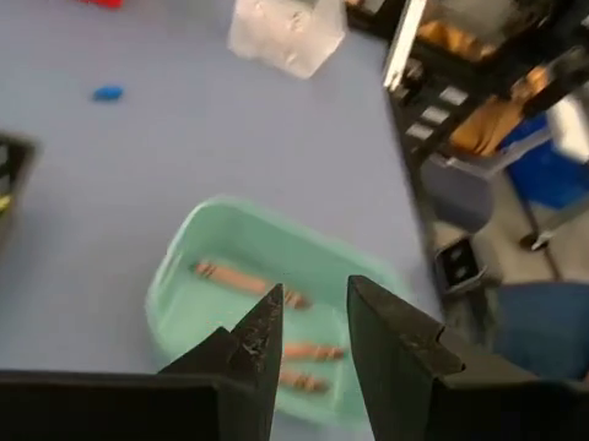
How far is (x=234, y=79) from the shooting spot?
0.429m

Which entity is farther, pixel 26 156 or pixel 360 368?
pixel 26 156

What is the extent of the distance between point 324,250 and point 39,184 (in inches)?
8.03

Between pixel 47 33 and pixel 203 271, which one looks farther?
pixel 47 33

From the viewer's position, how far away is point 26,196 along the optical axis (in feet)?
0.840

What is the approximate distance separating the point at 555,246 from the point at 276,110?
2361mm

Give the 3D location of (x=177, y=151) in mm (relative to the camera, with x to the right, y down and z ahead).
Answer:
(-101, -60, 337)

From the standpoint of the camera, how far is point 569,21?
543mm

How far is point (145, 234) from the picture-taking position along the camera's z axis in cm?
28.1

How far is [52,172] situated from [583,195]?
269.4 centimetres

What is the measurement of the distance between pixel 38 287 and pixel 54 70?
20.2 cm

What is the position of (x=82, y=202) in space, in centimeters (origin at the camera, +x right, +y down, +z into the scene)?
(-15.1, -1.3, 27.3)

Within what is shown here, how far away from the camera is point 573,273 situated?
219.9cm

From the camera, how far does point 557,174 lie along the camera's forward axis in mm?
2310

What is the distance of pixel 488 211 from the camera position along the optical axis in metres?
1.144

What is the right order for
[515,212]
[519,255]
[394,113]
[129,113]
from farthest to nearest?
1. [515,212]
2. [519,255]
3. [394,113]
4. [129,113]

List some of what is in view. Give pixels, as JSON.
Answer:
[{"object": "teal tray", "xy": [241, 311]}]

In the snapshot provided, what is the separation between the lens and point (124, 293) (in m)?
0.251
